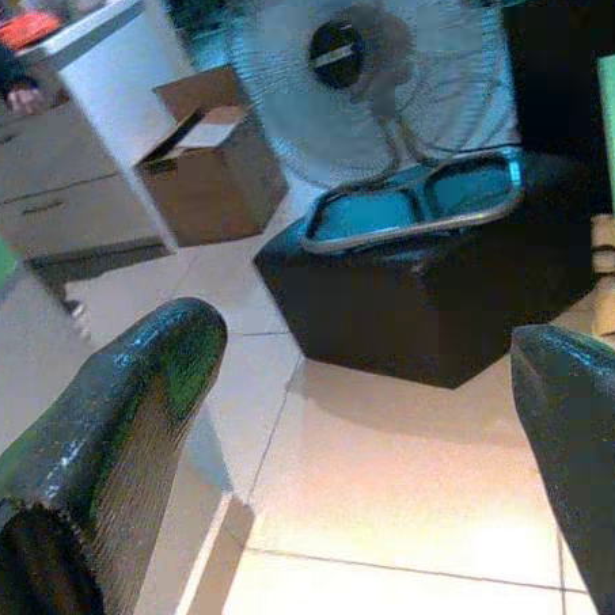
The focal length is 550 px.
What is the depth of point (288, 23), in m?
0.79
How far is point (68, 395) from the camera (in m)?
0.07
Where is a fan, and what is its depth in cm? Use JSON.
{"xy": [364, 61], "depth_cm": 77.1}
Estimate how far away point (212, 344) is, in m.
0.10
